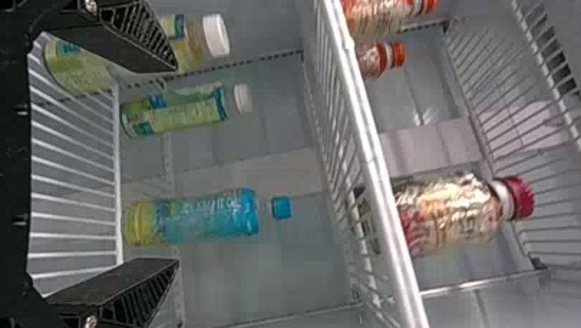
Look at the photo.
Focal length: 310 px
lens-to-spot at pixel (224,19) distance (meters) = 0.491
d_depth(the spot at pixel (279,25), the spot at pixel (126,23)) (meters) = 0.393
sensor-to-spot at pixel (455,29) distance (meters) = 0.568
closer to viewer the spot at pixel (233,308) vs the spot at pixel (524,70) = spot at pixel (524,70)
the spot at pixel (369,151) distance from lens (meters) = 0.206
Euclidean the spot at pixel (279,25)–the spot at pixel (455,29) (meters) = 0.327
